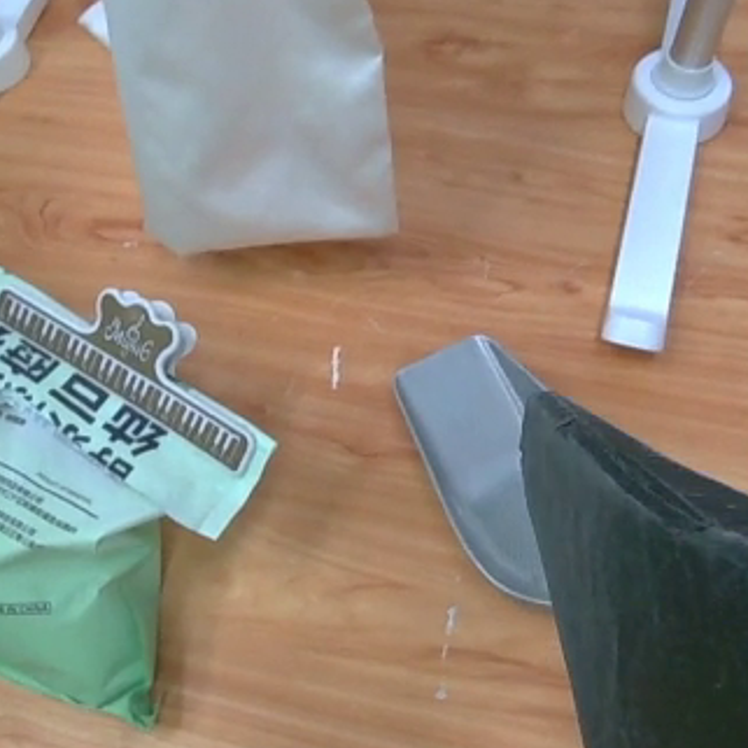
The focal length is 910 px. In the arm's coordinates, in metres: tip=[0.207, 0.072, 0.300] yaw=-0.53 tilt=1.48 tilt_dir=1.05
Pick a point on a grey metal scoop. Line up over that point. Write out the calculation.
Grey metal scoop: at (462, 397)
Where the gripper would land: (360, 732)
Offset right in the image ≈ 0.058 m
Offset up in the image ≈ 0.146 m
Image right, in the arm's axes = (cos(yaw), sin(yaw)) = (cos(-0.53), sin(-0.53)) = (0.863, -0.506)
Image up, in the arm's axes = (-sin(yaw), cos(yaw)) = (0.506, 0.863)
Move = offset right · image right + offset up · image up = 0.058 · (0.863, -0.506) + 0.146 · (0.506, 0.863) = (0.124, 0.097) m
New position = tip + move = (0.207, 0.072) + (0.124, 0.097) = (0.331, 0.169) m
Distance to move = √(0.124² + 0.097²) = 0.157 m
Lined up already (within 0.02 m)? 0.157 ≥ 0.02, so no
